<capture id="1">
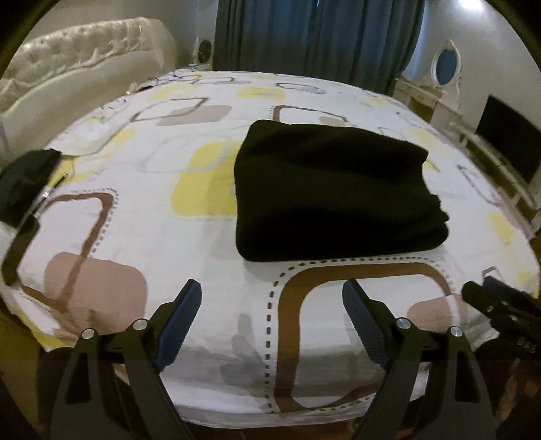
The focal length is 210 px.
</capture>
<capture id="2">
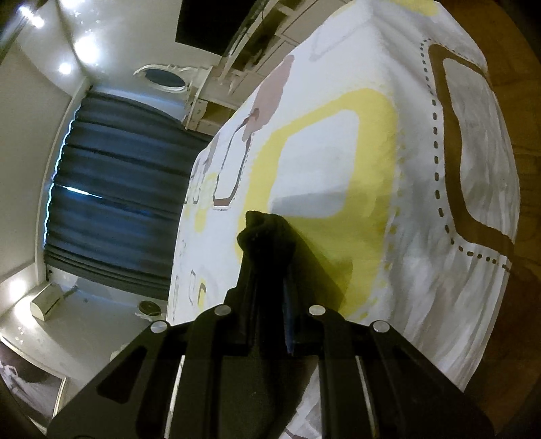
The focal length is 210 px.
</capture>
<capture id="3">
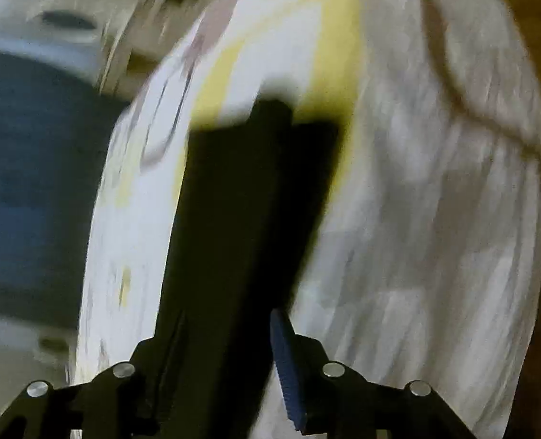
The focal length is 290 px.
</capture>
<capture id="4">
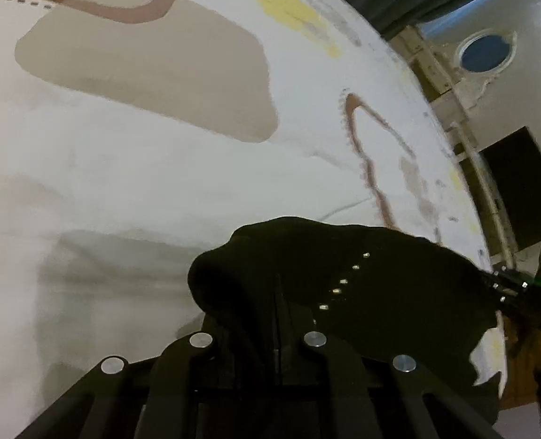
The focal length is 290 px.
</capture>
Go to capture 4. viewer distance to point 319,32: 43cm.
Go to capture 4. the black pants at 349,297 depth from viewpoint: 17cm.
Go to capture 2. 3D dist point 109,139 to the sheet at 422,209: 357cm.
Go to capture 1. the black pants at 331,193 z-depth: 20cm.
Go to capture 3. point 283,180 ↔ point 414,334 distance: 10cm.
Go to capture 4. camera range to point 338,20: 64cm.
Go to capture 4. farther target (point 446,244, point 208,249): Point 446,244.
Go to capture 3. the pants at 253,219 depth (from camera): 17cm.
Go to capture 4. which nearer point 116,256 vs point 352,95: Point 116,256.
